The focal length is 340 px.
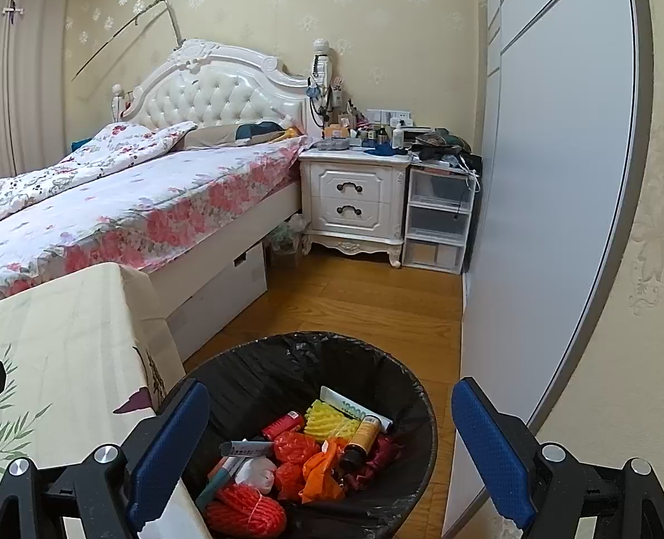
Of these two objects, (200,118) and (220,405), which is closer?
(220,405)

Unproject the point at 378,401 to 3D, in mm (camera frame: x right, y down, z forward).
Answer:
(53, 150, 371)

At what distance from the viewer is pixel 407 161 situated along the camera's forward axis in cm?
148.5

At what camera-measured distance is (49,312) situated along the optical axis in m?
0.312

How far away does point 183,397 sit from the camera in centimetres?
9.1

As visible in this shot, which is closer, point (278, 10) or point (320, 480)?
point (320, 480)

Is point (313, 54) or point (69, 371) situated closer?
point (69, 371)

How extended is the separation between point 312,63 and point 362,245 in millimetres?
1143

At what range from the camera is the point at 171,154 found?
1.690 metres

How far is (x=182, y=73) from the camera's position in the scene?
1.961 metres

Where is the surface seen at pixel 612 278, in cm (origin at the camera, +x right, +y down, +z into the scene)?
(23.9, 0.3, 22.1)

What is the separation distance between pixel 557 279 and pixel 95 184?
4.816 feet

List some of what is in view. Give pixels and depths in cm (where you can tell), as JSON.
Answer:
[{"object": "small bottle", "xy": [361, 437], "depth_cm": 30.9}, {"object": "grey wardrobe door", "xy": [554, 183], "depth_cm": 41.1}, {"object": "black liner", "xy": [386, 379], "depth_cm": 35.6}, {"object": "marker", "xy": [247, 448], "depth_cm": 29.4}, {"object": "orange rope coil", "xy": [247, 513]}, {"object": "white nightstand", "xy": [359, 200], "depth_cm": 163.6}]

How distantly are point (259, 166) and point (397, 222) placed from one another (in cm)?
70.6

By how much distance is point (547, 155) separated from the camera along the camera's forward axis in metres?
0.443

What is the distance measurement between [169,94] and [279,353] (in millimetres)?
2396

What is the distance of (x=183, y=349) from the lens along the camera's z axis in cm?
109.0

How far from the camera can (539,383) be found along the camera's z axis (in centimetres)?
34.8
